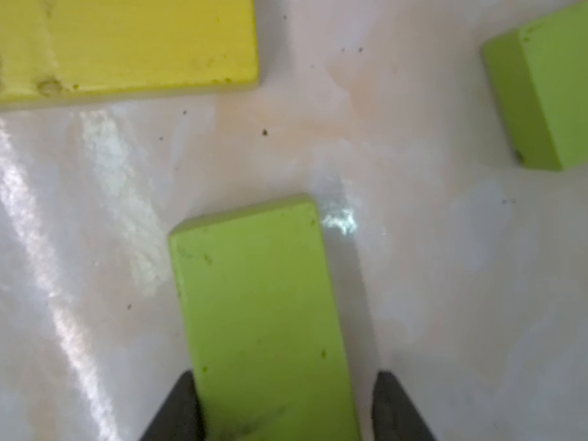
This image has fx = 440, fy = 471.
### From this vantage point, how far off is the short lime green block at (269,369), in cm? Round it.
9

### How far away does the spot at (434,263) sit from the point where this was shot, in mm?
105

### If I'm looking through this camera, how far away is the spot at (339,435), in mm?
92

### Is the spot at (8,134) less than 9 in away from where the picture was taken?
Yes.

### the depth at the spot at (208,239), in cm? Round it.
9

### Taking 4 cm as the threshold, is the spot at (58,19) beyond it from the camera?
Yes.

